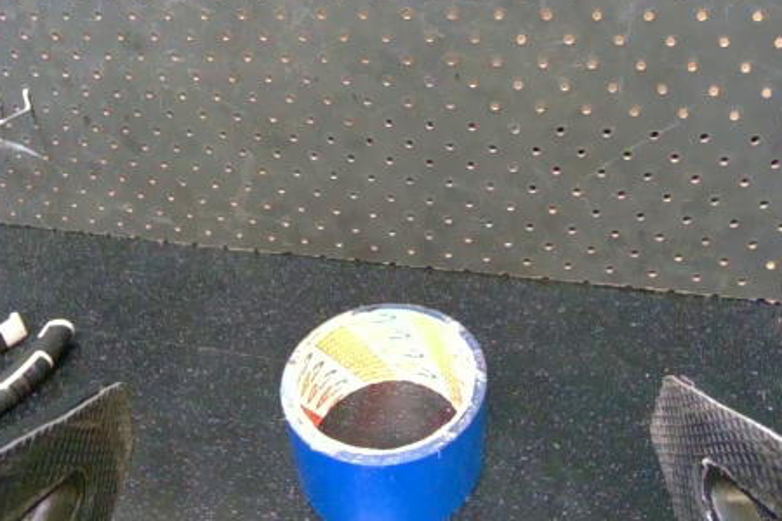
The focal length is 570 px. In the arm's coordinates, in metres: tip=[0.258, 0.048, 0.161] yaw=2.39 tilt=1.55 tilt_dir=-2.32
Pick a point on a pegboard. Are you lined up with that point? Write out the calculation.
Pegboard: pixel (614, 96)
Going straight down, the gripper lands: below the image
Offset right in the image ≈ 0.117 m
Offset up in the image ≈ 0.237 m
Image right, in the arm's axes = (cos(yaw), sin(yaw)) = (cos(2.39), sin(2.39)) = (-0.731, 0.683)
Image up, in the arm's axes = (-sin(yaw), cos(yaw)) = (-0.683, -0.731)
Move = offset right · image right + offset up · image up = 0.117 · (-0.731, 0.683) + 0.237 · (-0.683, -0.731) = (-0.247, -0.093) m
New position = tip + move = (0.258, 0.048) + (-0.247, -0.093) = (0.011, -0.045) m
Length of the move = √((-0.247)² + (-0.093)²) = 0.264 m
Lined up (within 0.02 m)? 0.264 ≥ 0.02, so no
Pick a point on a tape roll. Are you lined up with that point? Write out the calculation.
Tape roll: pixel (383, 382)
Going straight down, the gripper lands: below the image
Offset right in the image ≈ -0.014 m
Offset up in the image ≈ 0.150 m
Image right, in the arm's axes = (cos(yaw), sin(yaw)) = (cos(2.39), sin(2.39)) = (-0.731, 0.683)
Image up, in the arm's axes = (-sin(yaw), cos(yaw)) = (-0.683, -0.731)
Move = offset right · image right + offset up · image up = -0.014 · (-0.731, 0.683) + 0.150 · (-0.683, -0.731) = (-0.092, -0.119) m
New position = tip + move = (0.258, 0.048) + (-0.092, -0.119) = (0.166, -0.071) m
Length of the move = √((-0.092)² + (-0.119)²) = 0.150 m
Lined up (within 0.02 m)? 0.150 ≥ 0.02, so no
